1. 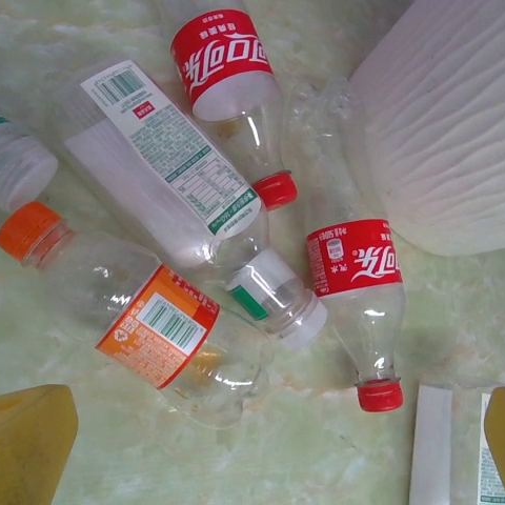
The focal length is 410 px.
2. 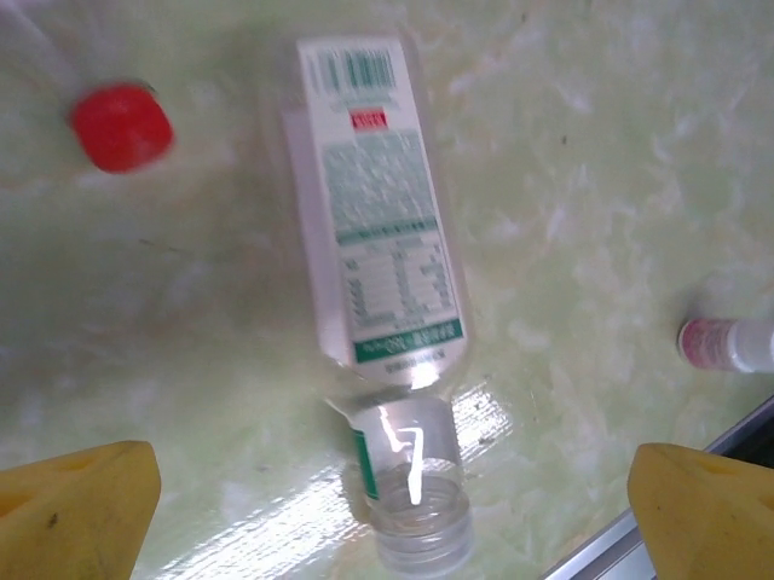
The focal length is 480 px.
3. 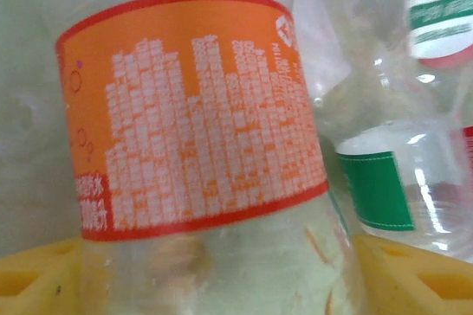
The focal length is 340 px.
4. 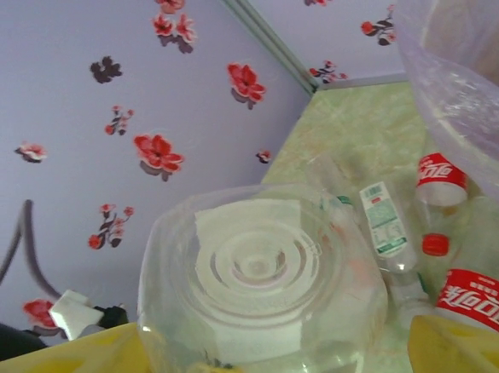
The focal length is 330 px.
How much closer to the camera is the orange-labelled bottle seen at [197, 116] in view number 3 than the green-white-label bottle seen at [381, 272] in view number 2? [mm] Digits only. 94
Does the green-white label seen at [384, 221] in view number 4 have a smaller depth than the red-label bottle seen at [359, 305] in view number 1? no
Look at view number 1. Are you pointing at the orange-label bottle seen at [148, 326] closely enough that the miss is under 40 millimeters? no
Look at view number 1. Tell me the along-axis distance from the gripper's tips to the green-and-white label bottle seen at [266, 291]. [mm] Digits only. 144
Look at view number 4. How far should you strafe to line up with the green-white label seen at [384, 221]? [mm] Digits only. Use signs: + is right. 144
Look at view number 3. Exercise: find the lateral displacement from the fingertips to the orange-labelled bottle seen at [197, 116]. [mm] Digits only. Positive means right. -6
